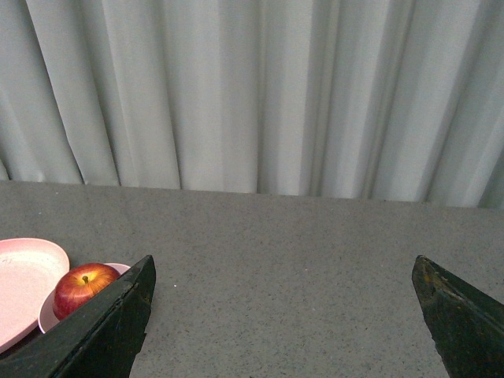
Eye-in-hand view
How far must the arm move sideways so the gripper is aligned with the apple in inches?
8 inches left
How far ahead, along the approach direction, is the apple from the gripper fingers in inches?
7 inches
